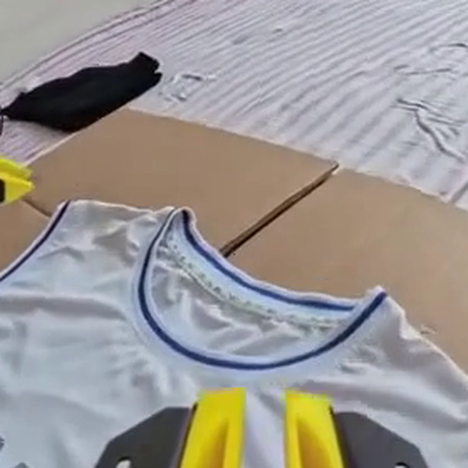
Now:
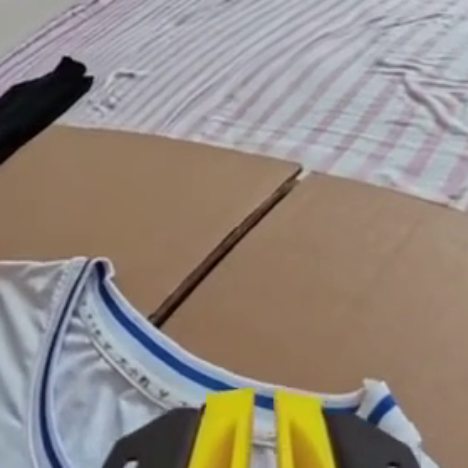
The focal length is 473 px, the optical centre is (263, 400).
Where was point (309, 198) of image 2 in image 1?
[341, 185]
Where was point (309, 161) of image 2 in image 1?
[344, 161]
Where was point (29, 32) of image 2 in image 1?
[93, 25]
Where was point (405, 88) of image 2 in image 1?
[416, 120]
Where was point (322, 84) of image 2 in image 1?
[354, 109]
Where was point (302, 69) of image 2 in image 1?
[339, 96]
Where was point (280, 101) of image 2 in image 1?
[321, 117]
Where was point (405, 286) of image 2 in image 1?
[404, 234]
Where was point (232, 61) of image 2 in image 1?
[283, 81]
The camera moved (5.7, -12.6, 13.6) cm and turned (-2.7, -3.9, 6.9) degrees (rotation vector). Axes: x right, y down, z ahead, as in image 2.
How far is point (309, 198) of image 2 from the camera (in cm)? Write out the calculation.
Match in image 1: (341, 185)
Lens distortion: too large to triangulate
Depth ≈ 33.7 cm
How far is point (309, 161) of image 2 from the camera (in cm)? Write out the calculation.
Match in image 1: (344, 161)
Lens distortion: too large to triangulate
Depth ≈ 40.7 cm
